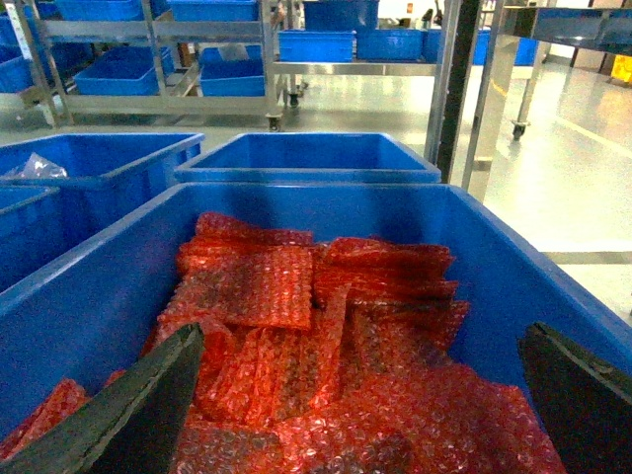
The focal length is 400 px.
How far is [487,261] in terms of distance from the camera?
36.1cm

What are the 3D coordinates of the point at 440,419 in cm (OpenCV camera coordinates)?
(6.7, 10.1, 22.7)

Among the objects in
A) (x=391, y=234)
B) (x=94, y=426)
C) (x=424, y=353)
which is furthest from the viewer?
(x=391, y=234)

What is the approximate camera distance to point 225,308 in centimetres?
35.6

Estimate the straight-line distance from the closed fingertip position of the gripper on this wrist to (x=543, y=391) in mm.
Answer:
44

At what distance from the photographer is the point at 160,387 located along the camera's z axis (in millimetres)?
77

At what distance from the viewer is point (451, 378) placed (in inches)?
10.17

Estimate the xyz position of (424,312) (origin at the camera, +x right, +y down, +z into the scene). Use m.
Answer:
(0.099, 0.068, 0.393)

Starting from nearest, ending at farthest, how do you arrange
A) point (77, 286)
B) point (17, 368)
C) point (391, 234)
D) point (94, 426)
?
point (94, 426) < point (17, 368) < point (77, 286) < point (391, 234)

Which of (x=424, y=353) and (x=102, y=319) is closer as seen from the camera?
(x=102, y=319)

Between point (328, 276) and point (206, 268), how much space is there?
0.129 m

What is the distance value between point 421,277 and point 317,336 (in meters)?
0.144

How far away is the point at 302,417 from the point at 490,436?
0.355 feet

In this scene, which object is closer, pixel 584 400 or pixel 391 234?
pixel 584 400

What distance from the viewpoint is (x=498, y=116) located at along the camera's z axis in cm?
72.8

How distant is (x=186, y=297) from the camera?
37.1cm

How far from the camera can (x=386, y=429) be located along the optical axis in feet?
0.741

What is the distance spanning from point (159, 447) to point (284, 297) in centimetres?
28.6

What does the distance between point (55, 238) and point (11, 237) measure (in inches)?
2.80

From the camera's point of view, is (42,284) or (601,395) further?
(42,284)

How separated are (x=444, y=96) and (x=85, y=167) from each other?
2.739ft

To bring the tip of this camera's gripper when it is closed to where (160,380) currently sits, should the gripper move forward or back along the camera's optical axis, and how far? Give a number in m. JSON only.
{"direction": "back", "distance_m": 0.025}

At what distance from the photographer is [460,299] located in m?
0.411

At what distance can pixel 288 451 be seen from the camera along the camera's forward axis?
22.2cm

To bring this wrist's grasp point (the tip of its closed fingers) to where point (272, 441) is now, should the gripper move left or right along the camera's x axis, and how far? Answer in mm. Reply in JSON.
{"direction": "left", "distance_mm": 39}

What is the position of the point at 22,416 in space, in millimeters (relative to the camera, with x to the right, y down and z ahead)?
(-175, 100, 228)

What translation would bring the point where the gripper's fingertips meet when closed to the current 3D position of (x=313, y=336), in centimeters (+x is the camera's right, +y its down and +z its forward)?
(-1.8, 5.5, 23.3)
